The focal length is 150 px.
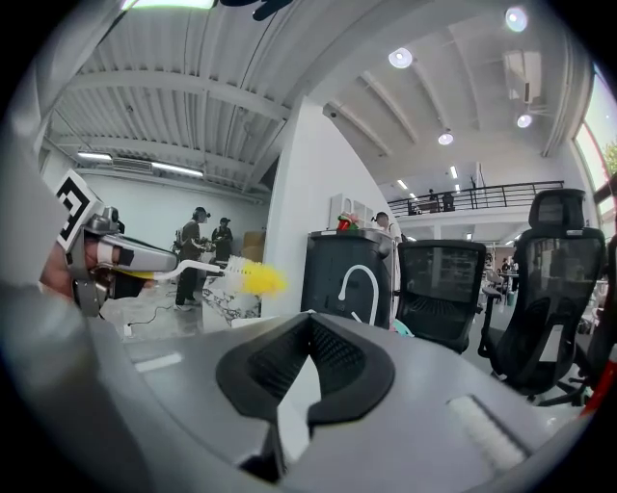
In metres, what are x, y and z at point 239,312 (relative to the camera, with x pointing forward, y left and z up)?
(1.056, 0.596, -0.588)

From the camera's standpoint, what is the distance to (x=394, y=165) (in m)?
5.02

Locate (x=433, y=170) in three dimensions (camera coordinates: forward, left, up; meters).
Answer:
(3.985, -4.311, 2.502)

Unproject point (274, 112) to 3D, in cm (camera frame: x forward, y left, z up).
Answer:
(131.7, 43.2, 148.1)

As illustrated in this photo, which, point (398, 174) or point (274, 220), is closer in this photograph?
point (274, 220)

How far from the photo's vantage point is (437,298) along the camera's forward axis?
0.65m

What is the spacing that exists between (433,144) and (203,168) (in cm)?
701.4

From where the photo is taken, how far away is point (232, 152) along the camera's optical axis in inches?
93.96

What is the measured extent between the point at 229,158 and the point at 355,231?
3.10 m

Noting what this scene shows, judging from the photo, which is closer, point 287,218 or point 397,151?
point 287,218

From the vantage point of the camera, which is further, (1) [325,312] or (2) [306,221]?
(2) [306,221]

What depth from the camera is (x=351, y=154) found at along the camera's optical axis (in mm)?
2731

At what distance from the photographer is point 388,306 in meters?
0.87

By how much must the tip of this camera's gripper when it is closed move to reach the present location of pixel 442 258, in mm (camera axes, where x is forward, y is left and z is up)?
(480, -668, -35)

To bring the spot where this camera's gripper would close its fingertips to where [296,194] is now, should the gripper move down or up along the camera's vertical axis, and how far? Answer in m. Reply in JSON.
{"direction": "up", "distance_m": 0.394}

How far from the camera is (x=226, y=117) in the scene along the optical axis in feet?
5.04

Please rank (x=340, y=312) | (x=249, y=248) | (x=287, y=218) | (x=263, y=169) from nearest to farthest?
1. (x=340, y=312)
2. (x=287, y=218)
3. (x=249, y=248)
4. (x=263, y=169)

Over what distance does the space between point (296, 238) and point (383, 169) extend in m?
6.07

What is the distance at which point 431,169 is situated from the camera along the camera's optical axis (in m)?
4.04

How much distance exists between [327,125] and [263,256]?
8.612 feet

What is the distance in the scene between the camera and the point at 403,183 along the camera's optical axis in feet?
17.02

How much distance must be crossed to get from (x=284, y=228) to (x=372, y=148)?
20.164 feet

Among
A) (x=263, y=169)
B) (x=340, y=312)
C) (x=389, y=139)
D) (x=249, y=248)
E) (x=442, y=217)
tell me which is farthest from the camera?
(x=389, y=139)

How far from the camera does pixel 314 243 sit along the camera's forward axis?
1.09 meters

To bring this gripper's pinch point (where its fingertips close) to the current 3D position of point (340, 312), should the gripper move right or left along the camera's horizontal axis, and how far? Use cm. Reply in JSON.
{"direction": "right", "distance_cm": 18.2}

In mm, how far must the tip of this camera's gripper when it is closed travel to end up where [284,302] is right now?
957

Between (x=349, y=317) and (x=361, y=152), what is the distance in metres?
5.99
